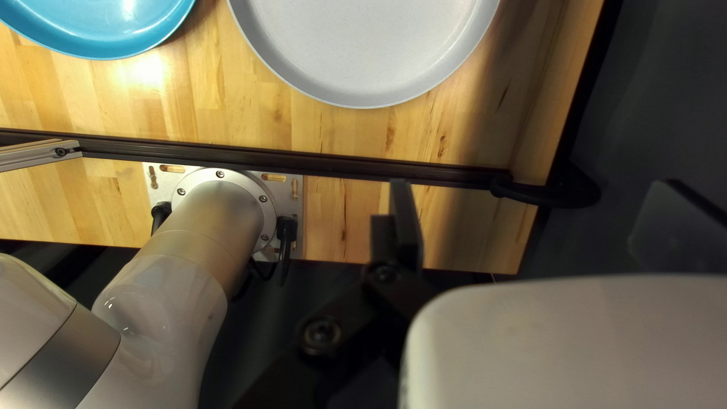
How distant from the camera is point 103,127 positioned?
45.0 centimetres

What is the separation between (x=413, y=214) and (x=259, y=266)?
0.459 m

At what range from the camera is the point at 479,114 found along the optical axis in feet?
1.416

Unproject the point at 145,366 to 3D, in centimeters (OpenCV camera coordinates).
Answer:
(-13.7, 10.5, 25.7)

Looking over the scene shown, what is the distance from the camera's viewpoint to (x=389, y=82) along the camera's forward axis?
0.411 metres

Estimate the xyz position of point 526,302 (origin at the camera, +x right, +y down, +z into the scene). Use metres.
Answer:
(0.031, 0.019, 0.074)

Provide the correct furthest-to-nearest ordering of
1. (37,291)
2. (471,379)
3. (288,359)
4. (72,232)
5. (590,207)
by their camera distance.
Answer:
(72,232) > (590,207) > (37,291) > (288,359) > (471,379)

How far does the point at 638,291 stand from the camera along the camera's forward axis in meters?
0.076

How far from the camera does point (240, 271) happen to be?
395 millimetres

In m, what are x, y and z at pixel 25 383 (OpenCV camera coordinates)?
(-0.176, 0.096, 0.212)

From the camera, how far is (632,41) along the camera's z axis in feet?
1.355

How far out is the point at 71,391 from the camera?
22.4 cm

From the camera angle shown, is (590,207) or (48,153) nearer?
(48,153)

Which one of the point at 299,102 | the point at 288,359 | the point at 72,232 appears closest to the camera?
the point at 288,359

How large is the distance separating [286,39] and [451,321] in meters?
0.381

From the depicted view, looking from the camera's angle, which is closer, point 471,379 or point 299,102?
point 471,379

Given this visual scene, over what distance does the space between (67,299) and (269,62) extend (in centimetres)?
25.8

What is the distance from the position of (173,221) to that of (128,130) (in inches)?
5.67

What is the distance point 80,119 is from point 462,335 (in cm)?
51.2

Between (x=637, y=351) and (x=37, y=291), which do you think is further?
(x=37, y=291)

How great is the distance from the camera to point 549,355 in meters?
0.065

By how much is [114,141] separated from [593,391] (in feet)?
1.662

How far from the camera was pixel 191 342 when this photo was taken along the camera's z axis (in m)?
0.295
